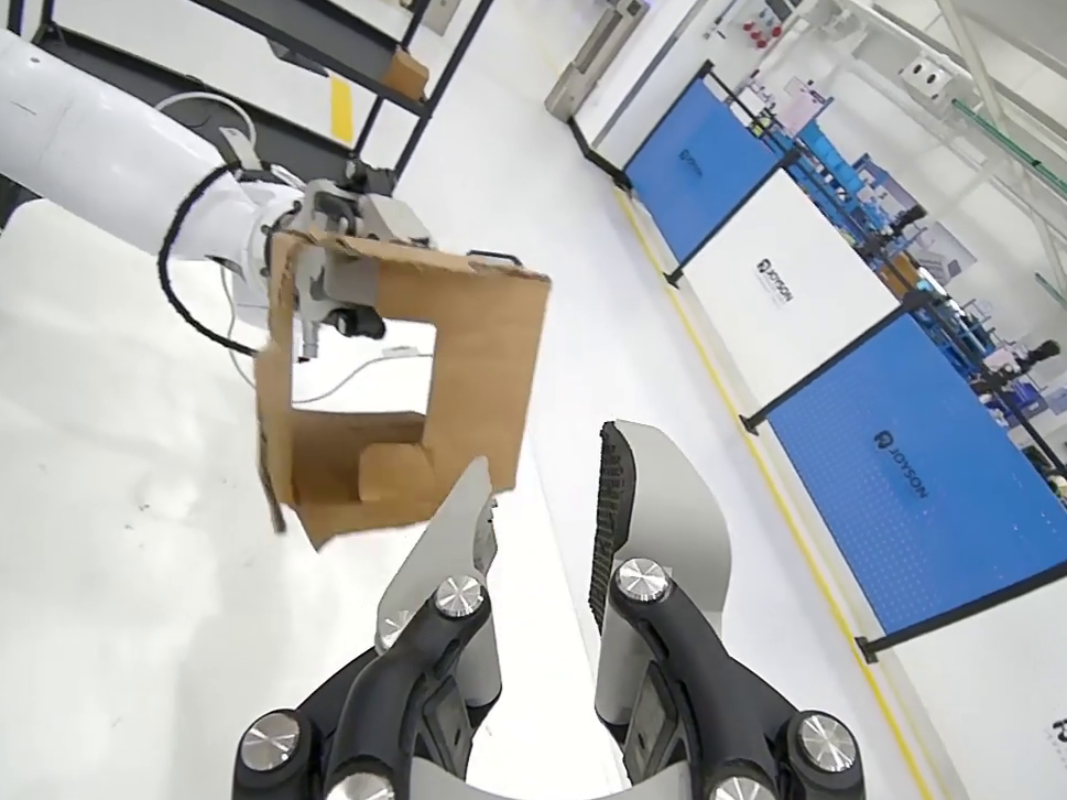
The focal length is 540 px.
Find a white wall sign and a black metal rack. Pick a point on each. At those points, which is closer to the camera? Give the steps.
White wall sign: pixel (782, 287), depth ≈ 295.5 cm
Black metal rack: pixel (327, 44), depth ≈ 108.4 cm
Depths: 108.4 < 295.5
Closer to the camera: black metal rack
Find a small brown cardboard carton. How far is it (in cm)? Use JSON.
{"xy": [469, 420], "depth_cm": 18.9}
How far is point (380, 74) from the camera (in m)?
1.167
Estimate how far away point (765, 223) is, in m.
3.028
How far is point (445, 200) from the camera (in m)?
2.289
